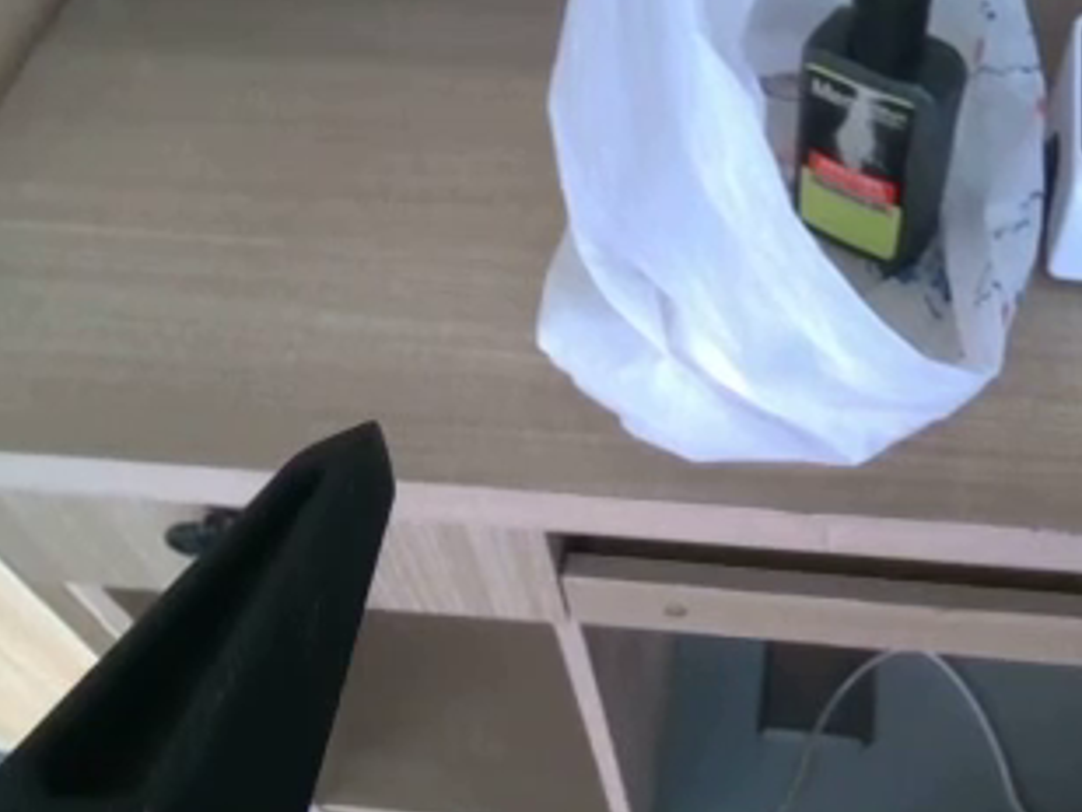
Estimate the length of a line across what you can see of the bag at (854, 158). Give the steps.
Physical span ≈ 19.9 cm
Endpoints: (554, 141), (1044, 170)
Span in pixels = √((1044 - 554)² + (170 - 141)²) = 491 px
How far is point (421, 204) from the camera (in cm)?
53.9
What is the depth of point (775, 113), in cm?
57.1
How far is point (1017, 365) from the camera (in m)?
0.489
